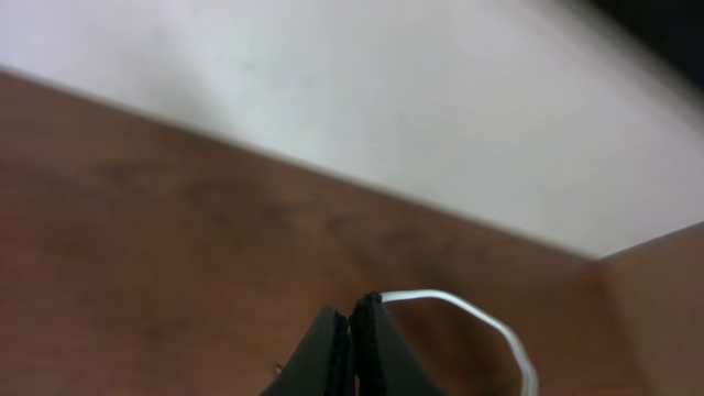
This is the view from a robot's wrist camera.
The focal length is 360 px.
Q: Camera distance of the surface at (194, 83)?
[A] 25 cm [B] 44 cm [C] 80 cm
A: [B] 44 cm
Q: In terms of depth, which comes first from the camera: the surface at (660, 326) or the surface at (59, 151)?
[A] the surface at (660, 326) [B] the surface at (59, 151)
A: [B] the surface at (59, 151)
Q: What's the z-distance of the surface at (153, 103) from the camera?
[A] 88 cm [B] 47 cm [C] 167 cm
A: [B] 47 cm
Q: Is the separation between the surface at (303, 174) and the camera under 100 cm?
[A] Yes [B] No
A: [A] Yes
Q: how far apart the surface at (660, 326) and the surface at (303, 174)
[A] 86 cm [B] 14 cm [C] 26 cm [D] 47 cm
A: [A] 86 cm
Q: How much distance separates the camera from the surface at (262, 286)?
[A] 46 cm [B] 12 cm [C] 6 cm [D] 24 cm
A: [A] 46 cm
